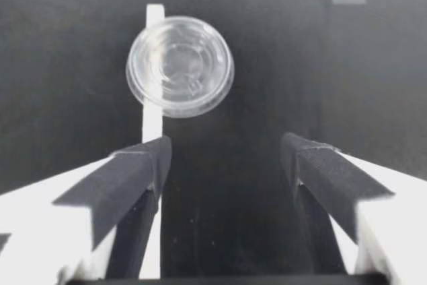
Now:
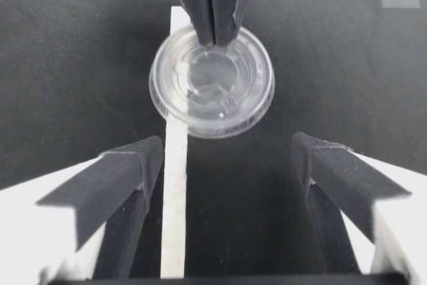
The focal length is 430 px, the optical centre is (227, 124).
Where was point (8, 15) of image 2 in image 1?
[3, 14]
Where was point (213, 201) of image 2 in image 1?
[184, 172]
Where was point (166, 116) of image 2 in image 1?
[142, 100]
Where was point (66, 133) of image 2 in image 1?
[56, 117]
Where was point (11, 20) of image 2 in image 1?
[6, 19]
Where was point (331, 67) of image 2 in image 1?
[287, 56]
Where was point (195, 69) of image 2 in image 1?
[165, 59]
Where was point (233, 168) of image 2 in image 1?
[201, 145]
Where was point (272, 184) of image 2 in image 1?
[235, 157]
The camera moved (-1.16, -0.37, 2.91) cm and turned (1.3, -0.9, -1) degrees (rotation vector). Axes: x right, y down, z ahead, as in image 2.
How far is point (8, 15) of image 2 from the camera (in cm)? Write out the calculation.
Same point in image 1: (3, 14)
Lens distortion: small
Without the rotation = (3, 14) rotated by (-1.3, 0.9, 1) degrees = (15, 21)
Parallax in x = 15 - 8 = 7 px, too small to triangulate
Estimated depth ≈ 19.5 cm
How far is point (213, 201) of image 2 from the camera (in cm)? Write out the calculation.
Same point in image 1: (184, 172)
Lens distortion: small
Without the rotation = (184, 172) rotated by (-1.3, 0.9, 1) degrees = (190, 181)
Parallax in x = 190 - 213 = -23 px
Pixels from centre = 190 - 227 = -37 px
Depth = (focal length · move right - pixels from centre · move ahead) / parallax = (430 · (-1.16) - (-37) · 2.91) / (-23) = (-498.8 - (-107.67)) / (-23) = -391.13 / (-23) = 17.0 cm
